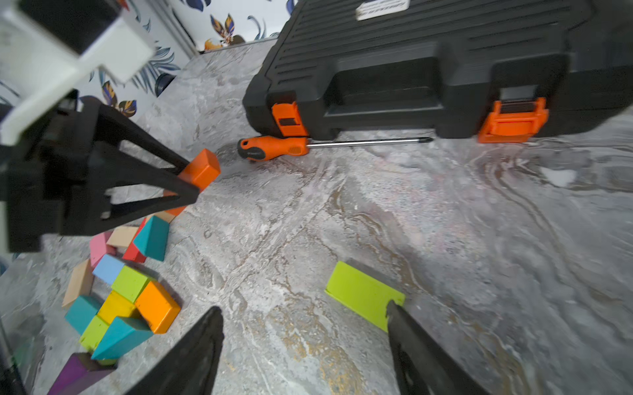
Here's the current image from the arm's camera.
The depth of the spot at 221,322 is 0.092 m.
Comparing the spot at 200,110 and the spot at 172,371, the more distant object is the spot at 200,110.
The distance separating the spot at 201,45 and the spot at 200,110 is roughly 0.396 m.
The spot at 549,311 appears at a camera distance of 0.152 m.
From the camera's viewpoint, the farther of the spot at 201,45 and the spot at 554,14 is the spot at 201,45.
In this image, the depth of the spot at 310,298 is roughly 0.210 m.
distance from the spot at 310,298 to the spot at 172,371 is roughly 0.161 m
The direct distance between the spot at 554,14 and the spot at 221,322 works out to 0.307 m.
